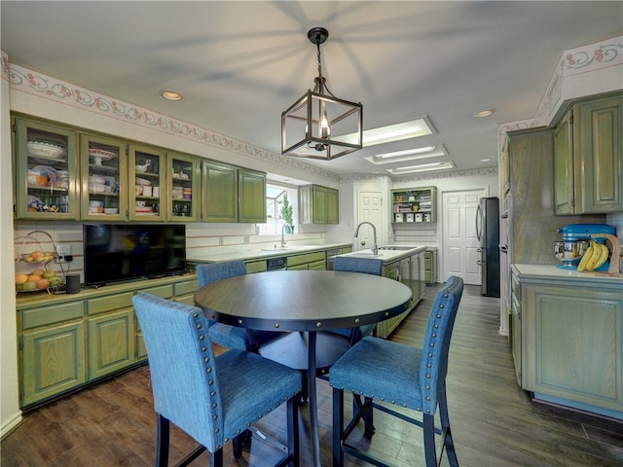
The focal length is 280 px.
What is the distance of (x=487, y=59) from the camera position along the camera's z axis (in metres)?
2.02

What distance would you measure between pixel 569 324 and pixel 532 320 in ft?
0.64

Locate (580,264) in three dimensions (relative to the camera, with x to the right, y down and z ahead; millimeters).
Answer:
(1958, 223, 2055)

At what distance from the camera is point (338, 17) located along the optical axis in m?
1.60

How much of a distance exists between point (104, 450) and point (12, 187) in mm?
1823

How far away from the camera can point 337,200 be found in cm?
620

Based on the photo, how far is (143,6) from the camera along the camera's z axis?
1.51 m

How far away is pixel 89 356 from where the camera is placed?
7.37ft

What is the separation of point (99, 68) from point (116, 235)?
4.36 ft

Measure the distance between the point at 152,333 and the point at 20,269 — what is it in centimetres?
197

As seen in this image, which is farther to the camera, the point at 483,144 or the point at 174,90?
the point at 483,144

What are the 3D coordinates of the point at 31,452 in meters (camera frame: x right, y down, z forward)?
(-1.62, 1.27, 1.64)

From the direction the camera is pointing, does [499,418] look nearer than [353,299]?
No

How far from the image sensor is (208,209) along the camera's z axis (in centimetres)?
333

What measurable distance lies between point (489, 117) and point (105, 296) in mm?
4108

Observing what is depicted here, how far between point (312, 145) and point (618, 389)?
2.51 metres

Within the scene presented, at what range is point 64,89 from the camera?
226 cm

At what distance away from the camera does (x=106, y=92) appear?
2.46m

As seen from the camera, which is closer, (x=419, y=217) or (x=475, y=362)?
(x=475, y=362)

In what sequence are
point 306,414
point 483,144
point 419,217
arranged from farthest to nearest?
point 419,217, point 483,144, point 306,414

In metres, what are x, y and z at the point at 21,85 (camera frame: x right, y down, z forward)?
(-2.09, -1.07, 2.04)

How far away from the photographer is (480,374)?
246cm

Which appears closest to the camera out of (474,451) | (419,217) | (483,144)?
(474,451)
